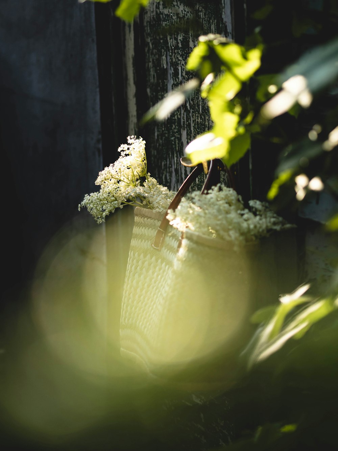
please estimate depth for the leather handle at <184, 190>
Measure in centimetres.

I'd say 126.8 centimetres.

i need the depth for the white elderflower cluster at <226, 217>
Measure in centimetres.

Roughly 106.7 centimetres.

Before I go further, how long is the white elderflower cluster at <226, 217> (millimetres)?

My estimate is 229 millimetres.

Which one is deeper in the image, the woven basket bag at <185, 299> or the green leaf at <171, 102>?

The woven basket bag is more distant.

